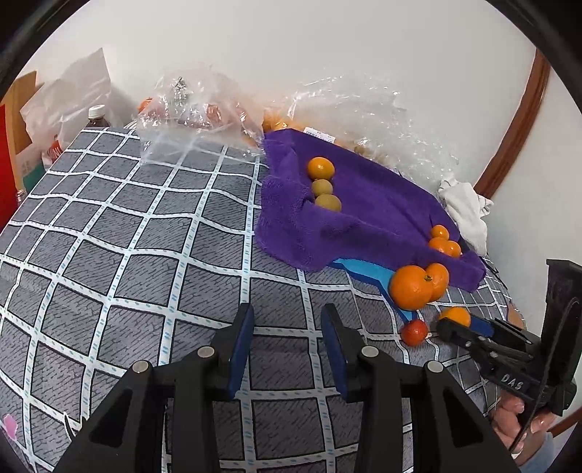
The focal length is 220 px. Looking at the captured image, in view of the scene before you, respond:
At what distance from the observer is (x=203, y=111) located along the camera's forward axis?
0.241m

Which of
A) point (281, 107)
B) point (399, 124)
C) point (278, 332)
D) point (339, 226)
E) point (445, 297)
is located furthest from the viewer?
point (399, 124)

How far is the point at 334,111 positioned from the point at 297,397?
0.459 meters

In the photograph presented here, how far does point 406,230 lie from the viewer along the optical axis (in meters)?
0.286

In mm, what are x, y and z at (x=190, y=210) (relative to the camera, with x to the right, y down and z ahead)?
(-77, -34, 164)

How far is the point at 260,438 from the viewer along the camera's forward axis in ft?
0.263

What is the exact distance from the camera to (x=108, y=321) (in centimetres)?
8.9

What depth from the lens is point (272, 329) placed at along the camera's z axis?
12.7 centimetres

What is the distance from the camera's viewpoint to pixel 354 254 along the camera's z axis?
0.192 metres

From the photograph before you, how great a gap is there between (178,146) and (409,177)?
43.0cm

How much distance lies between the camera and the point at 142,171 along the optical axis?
17.8 centimetres

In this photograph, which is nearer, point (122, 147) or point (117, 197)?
point (117, 197)

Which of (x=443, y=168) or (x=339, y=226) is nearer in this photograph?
(x=339, y=226)

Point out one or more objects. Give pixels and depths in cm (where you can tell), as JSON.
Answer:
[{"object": "grid-patterned cover", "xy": [127, 236], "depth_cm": 12.9}, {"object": "capped brown bottle", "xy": [98, 115]}]

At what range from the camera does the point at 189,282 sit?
0.126 m

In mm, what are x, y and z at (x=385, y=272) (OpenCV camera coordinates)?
(97, 20, 206)

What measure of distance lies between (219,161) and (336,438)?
0.268m

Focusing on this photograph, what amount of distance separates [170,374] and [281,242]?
0.389 ft
